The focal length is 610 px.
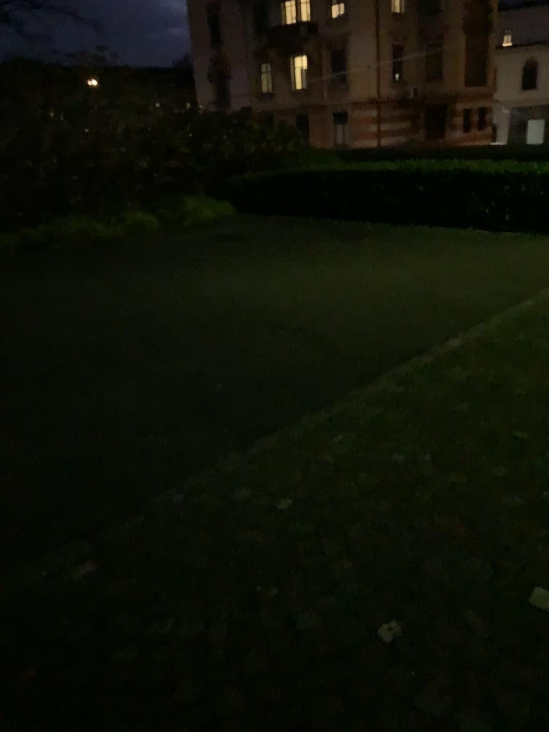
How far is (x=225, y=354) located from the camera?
410 cm

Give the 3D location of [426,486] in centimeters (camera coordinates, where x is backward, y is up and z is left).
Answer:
(-249, -52, -62)

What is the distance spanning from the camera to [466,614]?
1.84 meters

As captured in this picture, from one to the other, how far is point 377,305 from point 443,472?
251 cm

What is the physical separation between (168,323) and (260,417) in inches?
73.9

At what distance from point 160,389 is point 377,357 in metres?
1.37

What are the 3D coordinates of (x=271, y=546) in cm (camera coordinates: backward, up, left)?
(-220, -67, 1)

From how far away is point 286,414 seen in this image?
10.5ft

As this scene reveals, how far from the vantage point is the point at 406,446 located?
281cm

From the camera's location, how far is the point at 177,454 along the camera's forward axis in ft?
9.46

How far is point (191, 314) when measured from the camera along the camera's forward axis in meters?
4.98

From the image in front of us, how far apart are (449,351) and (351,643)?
2483mm

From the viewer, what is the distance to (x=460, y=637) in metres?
1.76

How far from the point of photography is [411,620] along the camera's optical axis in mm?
1827

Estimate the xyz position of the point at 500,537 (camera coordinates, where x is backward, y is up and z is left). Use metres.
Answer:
(-2.17, -0.63, -0.80)

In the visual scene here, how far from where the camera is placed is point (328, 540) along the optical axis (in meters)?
2.21

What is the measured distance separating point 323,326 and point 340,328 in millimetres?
142
